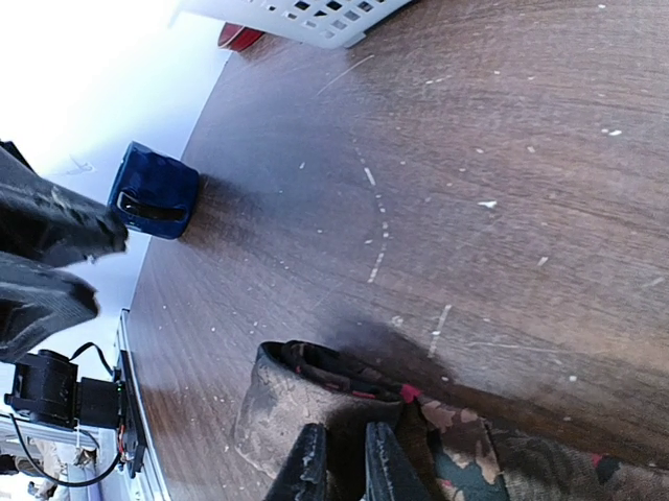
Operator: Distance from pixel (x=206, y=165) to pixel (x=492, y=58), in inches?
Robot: 12.3 in
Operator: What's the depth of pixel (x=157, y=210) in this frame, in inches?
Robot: 12.0 in
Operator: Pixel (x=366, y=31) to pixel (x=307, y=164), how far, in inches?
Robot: 3.8 in
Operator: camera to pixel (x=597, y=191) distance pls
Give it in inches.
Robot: 3.2 in
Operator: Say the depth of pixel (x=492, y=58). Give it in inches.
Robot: 4.7 in
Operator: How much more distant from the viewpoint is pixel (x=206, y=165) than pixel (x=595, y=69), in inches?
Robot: 10.7 in
